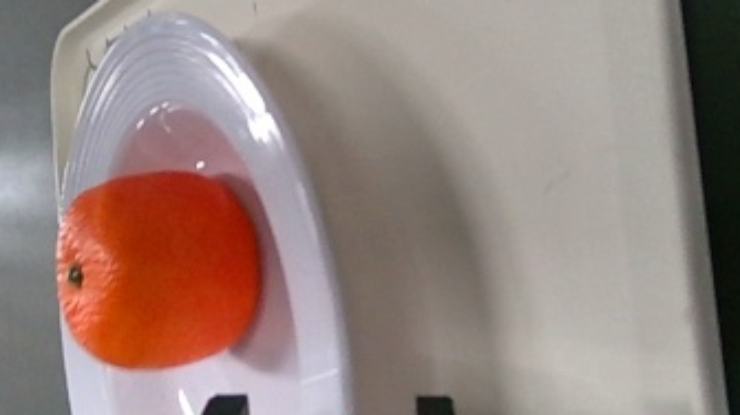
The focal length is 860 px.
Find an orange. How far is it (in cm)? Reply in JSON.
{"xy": [155, 250], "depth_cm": 27.2}
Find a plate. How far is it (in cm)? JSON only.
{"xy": [175, 102], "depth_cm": 29.4}
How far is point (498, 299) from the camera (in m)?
0.210
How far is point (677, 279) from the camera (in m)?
0.169
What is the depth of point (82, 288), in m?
0.277
